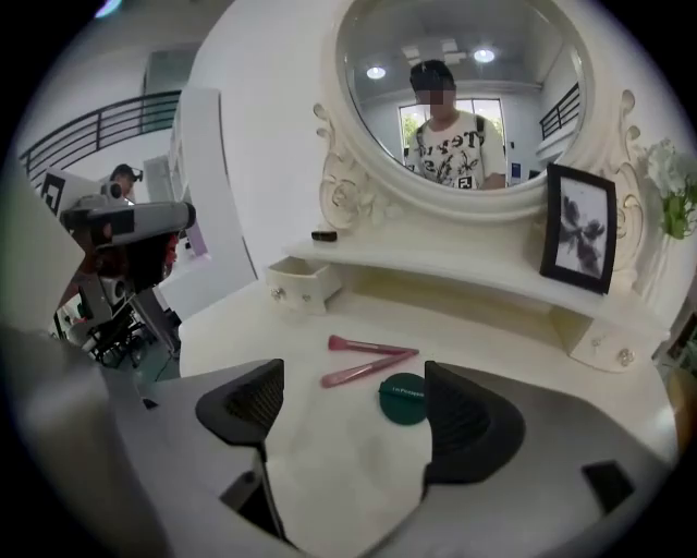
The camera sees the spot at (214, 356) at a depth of 0.214 m.
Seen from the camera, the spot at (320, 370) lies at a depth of 0.186 m.
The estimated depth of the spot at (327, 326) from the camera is 0.255 m.
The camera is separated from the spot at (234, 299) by 0.375 m.
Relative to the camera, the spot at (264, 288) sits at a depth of 0.405 m.
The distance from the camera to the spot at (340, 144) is 0.290 m.
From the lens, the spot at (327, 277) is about 0.286 m away.
